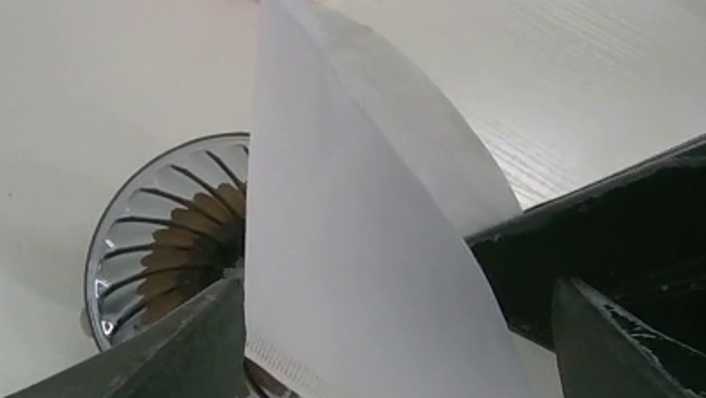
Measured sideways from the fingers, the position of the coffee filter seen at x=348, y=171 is one centimetre left.
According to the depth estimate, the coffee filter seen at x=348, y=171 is sixteen centimetres from the camera.
